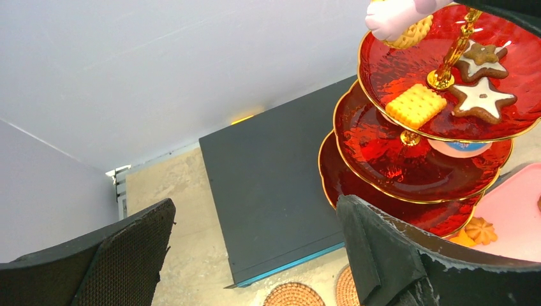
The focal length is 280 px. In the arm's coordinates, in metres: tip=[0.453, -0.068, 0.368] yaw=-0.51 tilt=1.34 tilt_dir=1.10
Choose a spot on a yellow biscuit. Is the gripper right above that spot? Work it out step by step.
Yellow biscuit: pixel (418, 104)
Where the gripper would land: (309, 272)
Gap right in the image ≈ 0.121 m
Gap up in the image ≈ 0.101 m
Image right, in the arm's axes = (cos(yaw), sin(yaw)) = (cos(-0.51), sin(-0.51)) = (0.873, -0.488)
Image up, in the arm's axes = (-sin(yaw), cos(yaw)) = (0.488, 0.873)
Move = gap right * image right + gap up * image up = 0.121 * (0.873, -0.488) + 0.101 * (0.488, 0.873) = (0.155, 0.029) m
New position = tip + move = (0.453, -0.068) + (0.155, 0.029) = (0.608, -0.039) m
Distance to move = sqrt(0.155^2 + 0.029^2) = 0.158 m
Lined up (within 0.02 m)? 0.158 >= 0.02, so no
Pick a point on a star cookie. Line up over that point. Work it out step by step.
Star cookie: pixel (481, 101)
Where the gripper would land: (309, 272)
Gap right in the image ≈ 0.172 m
Gap up in the image ≈ 0.100 m
Image right, in the arm's axes = (cos(yaw), sin(yaw)) = (cos(-0.51), sin(-0.51)) = (0.873, -0.488)
Image up, in the arm's axes = (-sin(yaw), cos(yaw)) = (0.488, 0.873)
Move = gap right * image right + gap up * image up = 0.172 * (0.873, -0.488) + 0.100 * (0.488, 0.873) = (0.199, 0.003) m
New position = tip + move = (0.453, -0.068) + (0.199, 0.003) = (0.652, -0.065) m
Distance to move = sqrt(0.199^2 + 0.003^2) = 0.199 m
Already lined up (within 0.02 m)? 0.199 >= 0.02, so no
